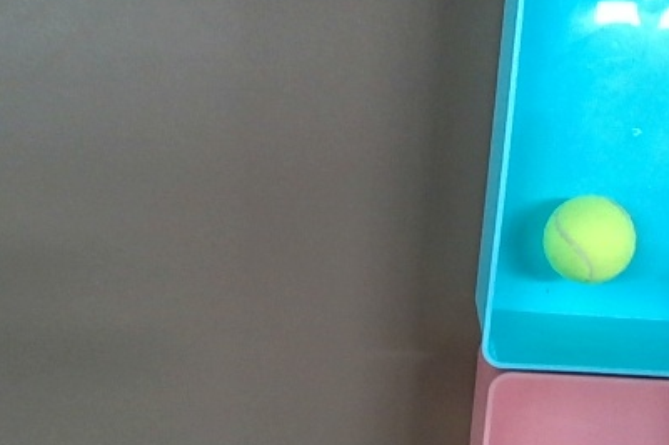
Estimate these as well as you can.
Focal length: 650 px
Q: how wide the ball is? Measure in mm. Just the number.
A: 66
